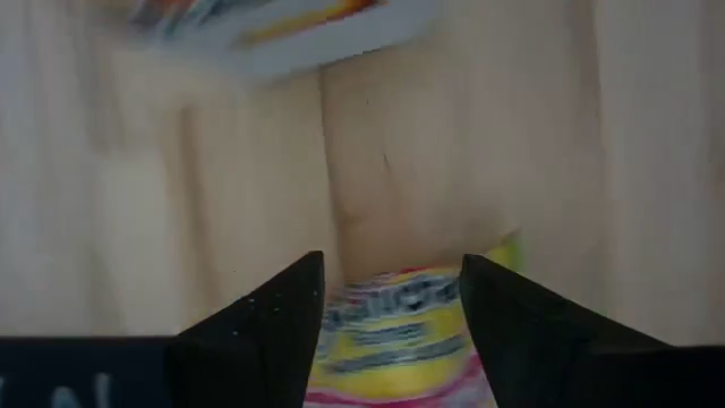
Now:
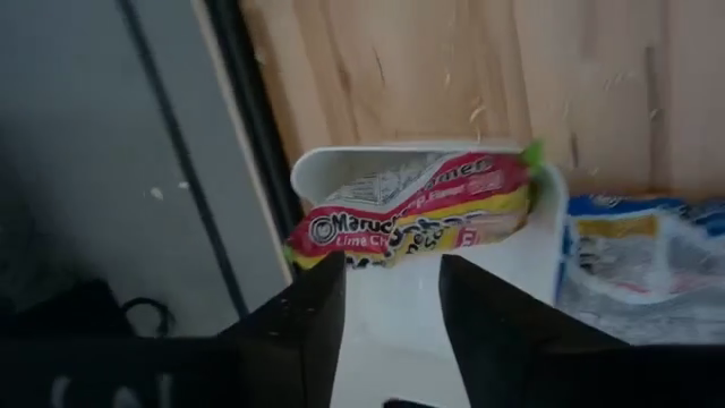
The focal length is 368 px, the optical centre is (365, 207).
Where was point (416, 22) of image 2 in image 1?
out of view
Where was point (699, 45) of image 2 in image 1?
[122, 264]
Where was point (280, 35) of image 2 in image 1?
out of view
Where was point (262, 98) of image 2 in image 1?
out of view
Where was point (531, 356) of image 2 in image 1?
on the gripper
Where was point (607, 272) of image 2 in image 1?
out of view
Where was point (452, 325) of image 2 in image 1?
on the gripper
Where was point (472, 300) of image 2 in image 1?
on the gripper
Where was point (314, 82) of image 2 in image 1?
out of view
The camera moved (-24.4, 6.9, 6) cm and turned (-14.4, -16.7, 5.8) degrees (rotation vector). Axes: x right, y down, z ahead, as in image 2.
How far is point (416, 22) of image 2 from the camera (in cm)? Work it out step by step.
In image 1: out of view, so can't triangulate
Depth ≈ 22.8 cm
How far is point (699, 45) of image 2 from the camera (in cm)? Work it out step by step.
In image 1: (122, 264)
Lens distortion: small
With the camera's turn undone = (122, 264) rotated by (14.4, 16.7, -5.8) degrees = (258, 185)
Disparity in x = 258 − 699 = -441 px
Pixels from centre = 258 − 365 = -107 px
Depth = (focal length × move right − pixels from centre × move ahead) ÷ disparity = (368 × (-24.4) − (-107) × 6) ÷ (-441) = (-8979.2 − (-642)) ÷ (-441) = -8337.2 ÷ (-441) = 18.9 cm
